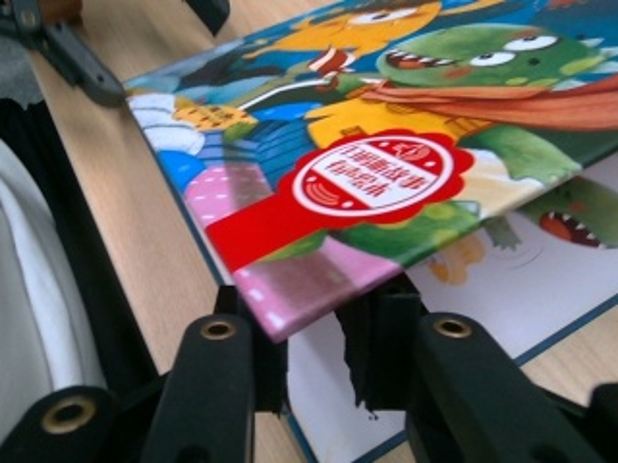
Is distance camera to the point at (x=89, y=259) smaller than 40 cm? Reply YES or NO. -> YES
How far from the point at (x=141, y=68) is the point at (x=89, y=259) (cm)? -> about 11.8 cm
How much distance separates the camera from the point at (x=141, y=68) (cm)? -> about 24.3 cm
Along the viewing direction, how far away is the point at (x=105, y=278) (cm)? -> about 22.9 cm
